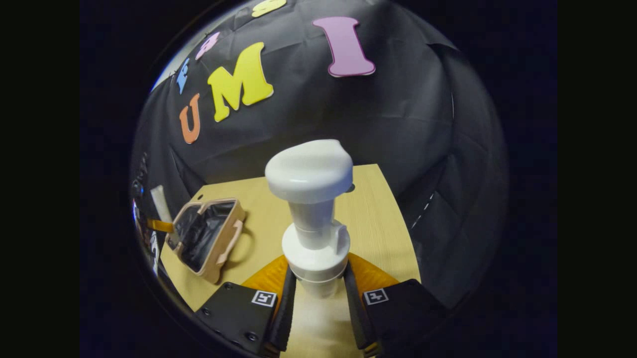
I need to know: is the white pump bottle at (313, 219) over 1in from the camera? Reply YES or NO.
YES

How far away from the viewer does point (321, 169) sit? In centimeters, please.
about 6.2cm

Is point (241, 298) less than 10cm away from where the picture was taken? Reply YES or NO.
YES

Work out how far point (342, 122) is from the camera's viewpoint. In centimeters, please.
about 58.2cm

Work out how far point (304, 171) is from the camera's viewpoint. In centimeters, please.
about 6.2cm

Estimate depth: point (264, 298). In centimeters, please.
about 6.6cm

